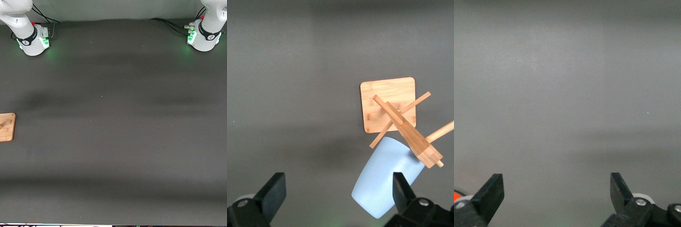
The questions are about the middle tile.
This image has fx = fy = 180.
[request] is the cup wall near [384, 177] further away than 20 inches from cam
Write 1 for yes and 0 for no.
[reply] 0
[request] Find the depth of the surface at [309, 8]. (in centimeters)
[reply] Approx. 51.8 centimeters.
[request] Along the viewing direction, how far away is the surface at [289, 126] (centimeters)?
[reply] Approx. 60.1 centimeters.
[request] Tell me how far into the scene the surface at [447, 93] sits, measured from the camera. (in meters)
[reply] Approx. 0.540 meters.
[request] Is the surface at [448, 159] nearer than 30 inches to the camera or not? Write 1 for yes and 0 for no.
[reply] 1
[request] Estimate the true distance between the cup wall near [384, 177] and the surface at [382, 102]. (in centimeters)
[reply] Approx. 12.4 centimeters.
